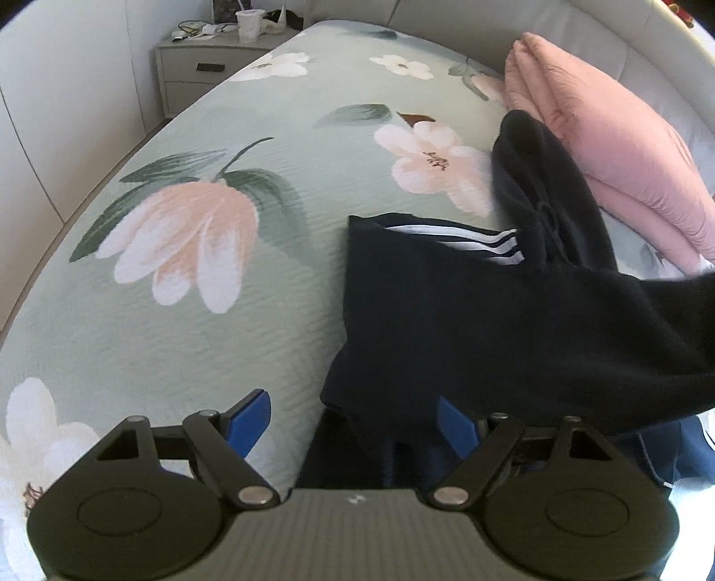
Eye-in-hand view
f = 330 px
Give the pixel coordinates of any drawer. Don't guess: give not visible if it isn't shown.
(201, 72)

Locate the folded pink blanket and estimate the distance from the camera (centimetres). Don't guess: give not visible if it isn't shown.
(626, 148), 40 centimetres

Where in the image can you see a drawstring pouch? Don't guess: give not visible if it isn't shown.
not visible

